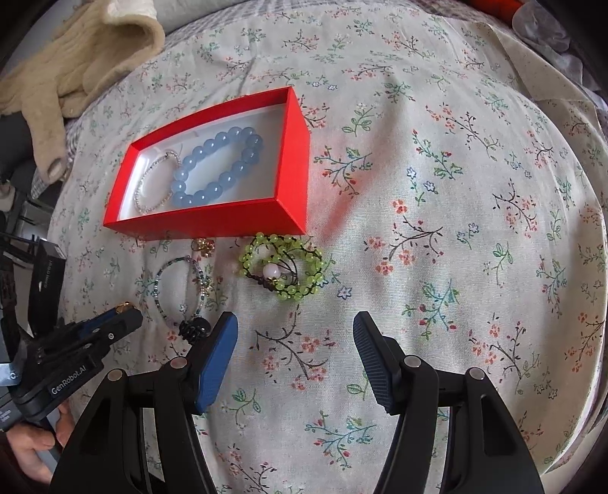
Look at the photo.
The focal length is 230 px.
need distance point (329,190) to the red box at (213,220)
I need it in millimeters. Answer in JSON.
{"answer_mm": 88}

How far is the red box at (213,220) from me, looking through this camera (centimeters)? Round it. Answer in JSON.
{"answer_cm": 14}

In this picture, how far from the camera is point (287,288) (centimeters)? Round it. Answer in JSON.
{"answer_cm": 15}

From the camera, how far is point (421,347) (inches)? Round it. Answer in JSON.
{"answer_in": 5}

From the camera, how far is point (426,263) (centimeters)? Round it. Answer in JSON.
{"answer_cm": 14}

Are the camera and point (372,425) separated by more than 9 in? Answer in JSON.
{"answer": false}

